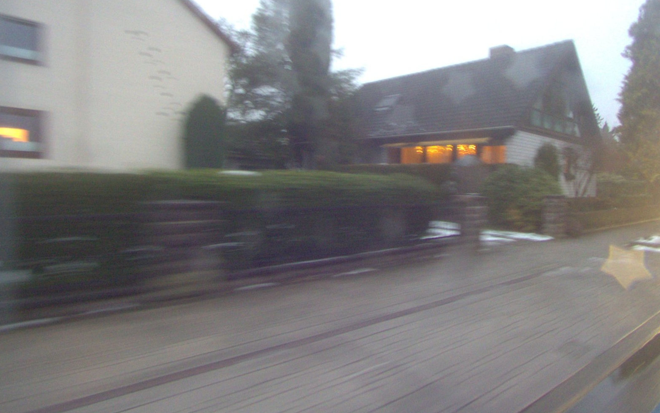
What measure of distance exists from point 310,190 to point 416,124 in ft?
46.9

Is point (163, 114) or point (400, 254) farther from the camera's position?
point (163, 114)

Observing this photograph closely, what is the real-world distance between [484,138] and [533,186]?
13.7 ft

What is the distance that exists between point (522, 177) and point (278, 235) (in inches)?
369

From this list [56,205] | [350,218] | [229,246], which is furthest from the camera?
[350,218]

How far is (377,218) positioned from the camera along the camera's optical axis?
24.4ft

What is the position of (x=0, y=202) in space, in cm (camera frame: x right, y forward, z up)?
(-319, 413, 4)

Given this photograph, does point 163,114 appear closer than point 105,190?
No

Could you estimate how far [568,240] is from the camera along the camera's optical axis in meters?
11.7

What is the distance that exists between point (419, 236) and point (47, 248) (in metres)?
6.12

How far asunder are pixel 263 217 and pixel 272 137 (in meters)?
18.4

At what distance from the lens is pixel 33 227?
14.2ft

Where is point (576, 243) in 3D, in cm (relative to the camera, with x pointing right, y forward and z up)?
(609, 1020, -88)

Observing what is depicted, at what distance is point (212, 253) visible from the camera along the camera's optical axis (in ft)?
18.3

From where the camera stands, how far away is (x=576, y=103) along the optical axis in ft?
67.9

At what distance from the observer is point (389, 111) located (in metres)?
22.5

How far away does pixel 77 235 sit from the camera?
4625 millimetres

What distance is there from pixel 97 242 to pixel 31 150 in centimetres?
1166

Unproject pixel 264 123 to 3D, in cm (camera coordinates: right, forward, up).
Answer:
(-379, 2406, 458)

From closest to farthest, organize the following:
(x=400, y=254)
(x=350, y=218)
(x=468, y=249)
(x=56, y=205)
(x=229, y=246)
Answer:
(x=56, y=205) < (x=229, y=246) < (x=350, y=218) < (x=400, y=254) < (x=468, y=249)

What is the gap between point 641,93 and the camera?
19626mm

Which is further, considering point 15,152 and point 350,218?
point 15,152

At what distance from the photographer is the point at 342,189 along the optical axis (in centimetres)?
678
